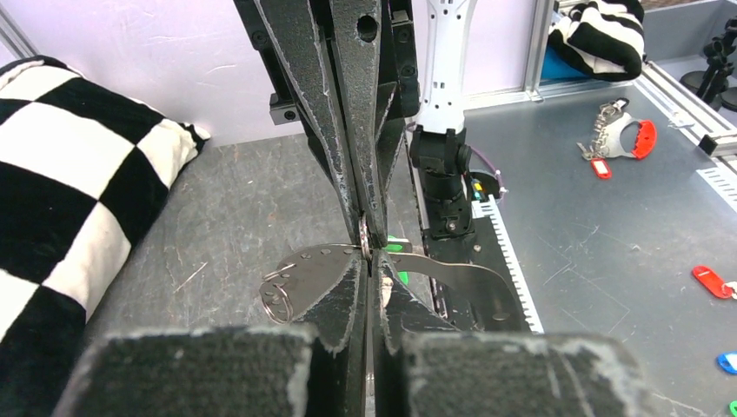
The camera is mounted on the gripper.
> Between the surface at x=667, y=228 and the surface at x=396, y=64, what's closest to the camera?
the surface at x=396, y=64
> At what distance from the camera does the surface at x=103, y=226 appear (mm)?
~577 mm
> Verify: the surface at x=50, y=221 has smaller depth from the camera than the surface at x=515, y=190. (yes/no)
yes
> Is the surface at x=44, y=303 out past 200 mm from the camera? (yes/no)
yes
> how far the surface at x=515, y=190 from the surface at x=103, y=226
Use mm.
~671 mm
